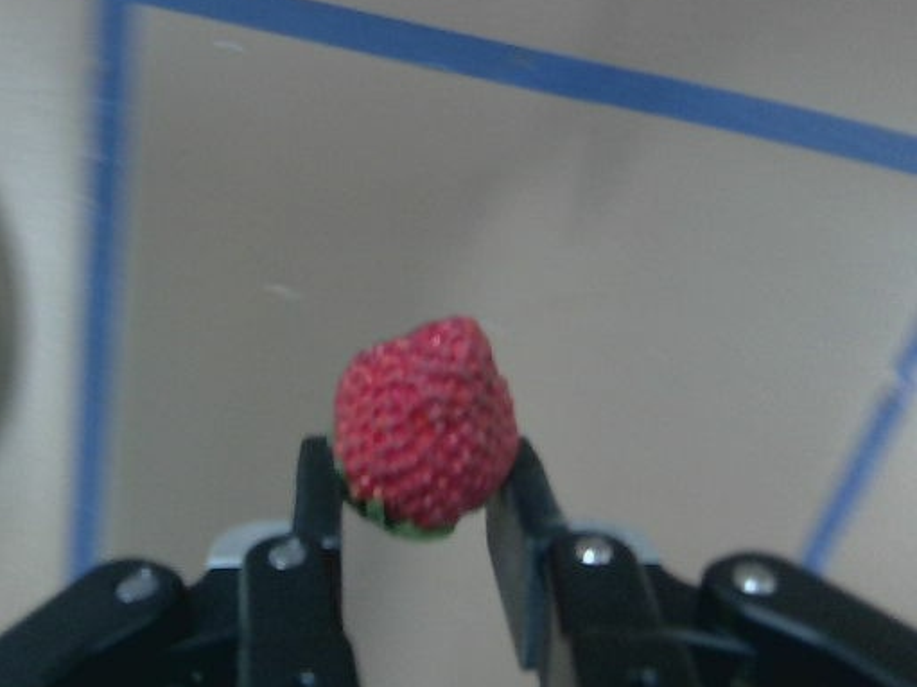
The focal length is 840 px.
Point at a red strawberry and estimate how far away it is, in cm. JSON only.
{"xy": [424, 409], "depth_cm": 14.3}
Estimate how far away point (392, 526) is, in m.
0.14
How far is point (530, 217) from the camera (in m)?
0.23
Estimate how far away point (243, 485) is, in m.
0.26
